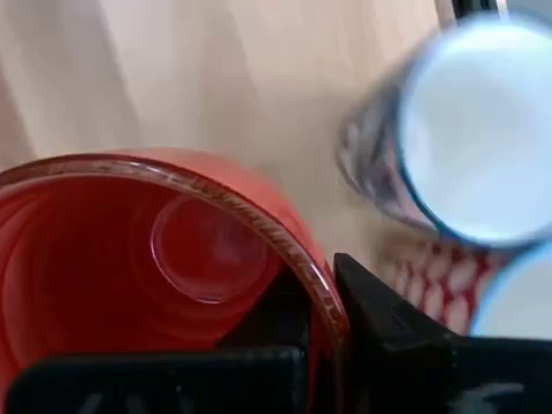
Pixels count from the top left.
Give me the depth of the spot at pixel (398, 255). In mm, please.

219 millimeters

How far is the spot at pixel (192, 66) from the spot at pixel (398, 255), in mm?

163 millimeters

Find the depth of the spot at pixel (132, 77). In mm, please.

211 millimeters

